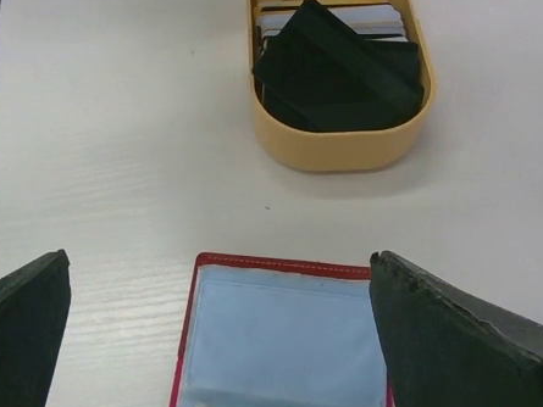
- What's the 3D distance the spot at pixel [442, 124] to the spot at pixel [448, 278] (inches)? Format: JSON
- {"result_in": 4.0}
- Report the depth value at the spot at pixel [448, 278]. In inches, please. Format: JSON
- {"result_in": 11.2}
- Checking: how far is the spot at pixel [281, 352] from my camera right now (inches)? Format: JSON
- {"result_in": 10.0}
- What depth does the camera see the spot at pixel [121, 67] at (inches)? Format: JSON
- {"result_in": 14.1}
- I want to know how far the spot at pixel [433, 118] is from the camera. In inches, please. Format: JSON
- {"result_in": 13.2}
- Check which of the spot at pixel [190, 269] and the spot at pixel [442, 124] is farther from the camera. Format: JSON
- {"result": "spot at pixel [442, 124]"}
- Less than 6in between the lens and the spot at pixel [128, 229]? Format: JSON
- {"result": false}
- How far does the spot at pixel [190, 269] sit from the spot at pixel [281, 352] (inches)? Format: JSON
- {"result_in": 2.7}
